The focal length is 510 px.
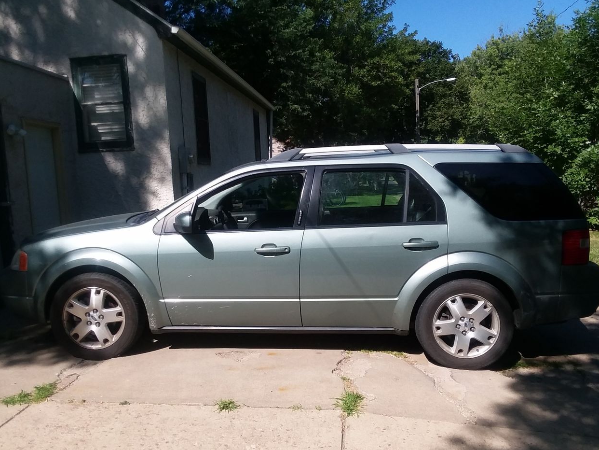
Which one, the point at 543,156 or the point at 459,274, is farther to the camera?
the point at 543,156

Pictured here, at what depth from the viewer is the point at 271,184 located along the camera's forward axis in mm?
5186

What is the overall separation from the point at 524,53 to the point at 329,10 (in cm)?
1746

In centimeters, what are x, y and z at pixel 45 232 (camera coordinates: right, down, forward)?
(-235, 7, 472)

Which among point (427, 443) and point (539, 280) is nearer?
point (427, 443)

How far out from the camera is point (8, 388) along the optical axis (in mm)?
3961

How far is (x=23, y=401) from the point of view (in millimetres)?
3703

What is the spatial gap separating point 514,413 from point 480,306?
849 millimetres

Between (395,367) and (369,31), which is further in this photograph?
(369,31)

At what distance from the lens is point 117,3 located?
831 cm

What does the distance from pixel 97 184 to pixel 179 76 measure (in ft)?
7.82

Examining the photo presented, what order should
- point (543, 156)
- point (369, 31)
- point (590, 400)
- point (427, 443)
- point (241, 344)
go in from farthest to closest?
1. point (369, 31)
2. point (543, 156)
3. point (241, 344)
4. point (590, 400)
5. point (427, 443)

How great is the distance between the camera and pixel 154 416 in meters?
3.46

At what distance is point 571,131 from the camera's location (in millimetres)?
10197

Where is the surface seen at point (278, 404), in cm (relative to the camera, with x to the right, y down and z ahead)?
(-15, 127, 362)

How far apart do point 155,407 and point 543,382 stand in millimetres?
2953

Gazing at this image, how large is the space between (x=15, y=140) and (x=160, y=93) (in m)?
2.42

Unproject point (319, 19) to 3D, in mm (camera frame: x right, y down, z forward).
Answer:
(1045, -10988, 27444)

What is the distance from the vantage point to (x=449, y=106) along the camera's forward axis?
1705 inches

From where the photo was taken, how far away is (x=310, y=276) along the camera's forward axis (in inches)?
165

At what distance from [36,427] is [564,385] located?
151 inches

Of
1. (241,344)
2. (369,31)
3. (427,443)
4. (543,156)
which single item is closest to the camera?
(427,443)

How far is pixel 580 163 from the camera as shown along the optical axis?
10139mm
